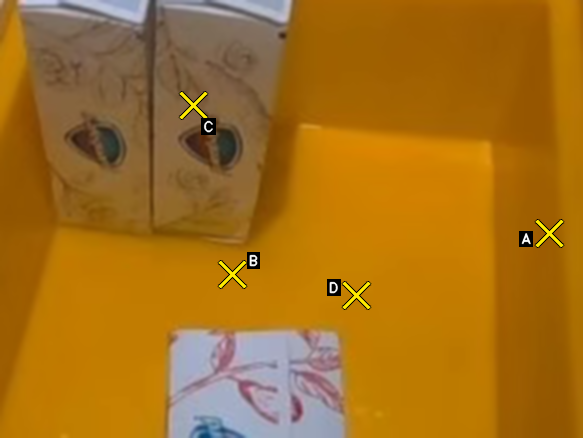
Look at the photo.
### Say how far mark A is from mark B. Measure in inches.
4.2 in

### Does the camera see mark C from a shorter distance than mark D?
yes

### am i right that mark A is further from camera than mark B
no

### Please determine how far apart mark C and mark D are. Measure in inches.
3.6 in

